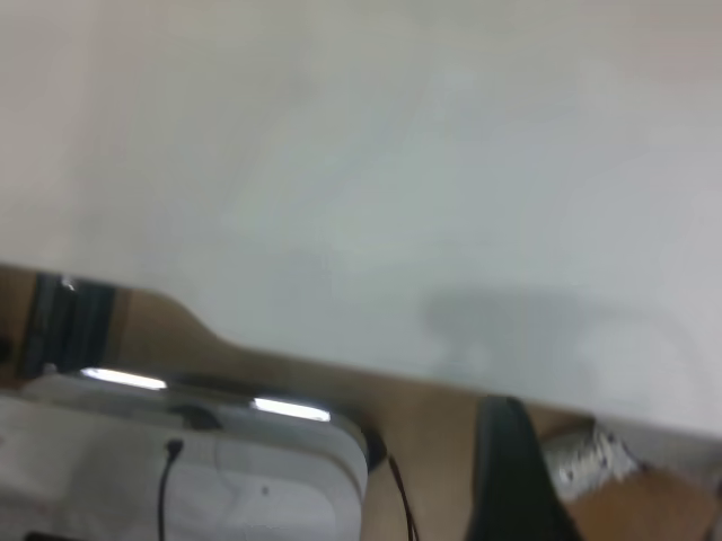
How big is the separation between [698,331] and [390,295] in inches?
7.56

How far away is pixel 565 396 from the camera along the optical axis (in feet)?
1.42

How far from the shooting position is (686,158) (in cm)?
43.6

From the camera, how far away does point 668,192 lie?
43.5 cm

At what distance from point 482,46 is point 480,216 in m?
0.11

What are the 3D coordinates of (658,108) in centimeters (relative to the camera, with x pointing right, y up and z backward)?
(19.2, 10.6, -43.8)

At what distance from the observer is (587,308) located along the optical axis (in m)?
0.43

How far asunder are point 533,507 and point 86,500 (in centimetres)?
78.9

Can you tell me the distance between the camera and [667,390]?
430mm

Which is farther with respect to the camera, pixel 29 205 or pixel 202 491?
pixel 202 491

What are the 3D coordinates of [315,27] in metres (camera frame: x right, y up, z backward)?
(-0.026, 0.164, -0.454)

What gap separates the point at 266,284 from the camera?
447 millimetres

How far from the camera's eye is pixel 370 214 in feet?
1.46

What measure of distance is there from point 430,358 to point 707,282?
17.8 cm

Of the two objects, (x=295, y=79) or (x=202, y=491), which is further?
(x=202, y=491)

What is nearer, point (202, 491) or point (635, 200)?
point (635, 200)

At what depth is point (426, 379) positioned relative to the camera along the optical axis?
439 millimetres

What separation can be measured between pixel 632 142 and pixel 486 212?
0.10m

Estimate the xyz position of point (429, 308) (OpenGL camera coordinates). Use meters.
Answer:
(0.048, -0.021, -0.440)

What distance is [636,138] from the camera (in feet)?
1.44

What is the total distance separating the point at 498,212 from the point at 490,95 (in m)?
0.08
